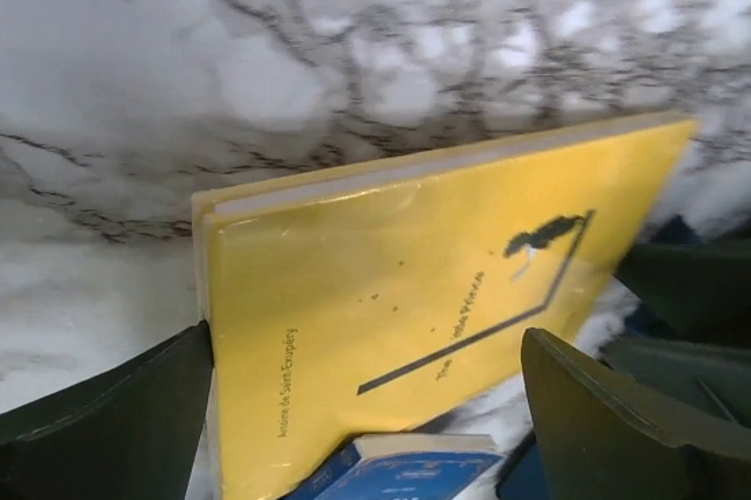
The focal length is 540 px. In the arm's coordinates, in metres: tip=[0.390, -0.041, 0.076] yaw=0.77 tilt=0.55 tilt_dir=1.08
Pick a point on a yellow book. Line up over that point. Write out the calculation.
Yellow book: at (372, 292)
Where the gripper would land: (338, 298)
Offset right in the image ≈ 0.012 m
Offset up in the image ≈ -0.005 m
Image right, in the arm's axes = (cos(yaw), sin(yaw)) = (cos(0.77), sin(0.77)) = (0.718, 0.696)
Image up, in the arm's axes = (-sin(yaw), cos(yaw)) = (-0.696, 0.718)
Move = offset right * image right + offset up * image up = 0.012 * (0.718, 0.696) + (-0.005) * (-0.696, 0.718) = (0.012, 0.005) m
Goal = tip + move = (0.390, -0.041) + (0.012, 0.005) = (0.402, -0.036) m
Distance to move = sqrt(0.012^2 + 0.005^2) = 0.013 m
Lined up before moving (within 0.02 m)? 0.013 < 0.02, so yes
